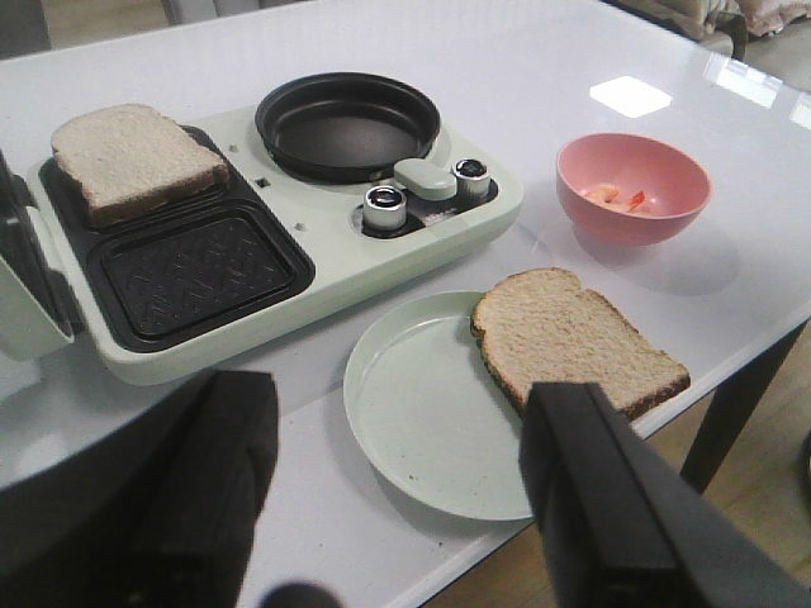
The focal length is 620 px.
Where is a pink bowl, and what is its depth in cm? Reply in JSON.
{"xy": [635, 164], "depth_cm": 61.0}
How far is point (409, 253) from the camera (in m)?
0.469
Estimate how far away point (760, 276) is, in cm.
55.5
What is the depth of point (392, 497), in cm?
38.5
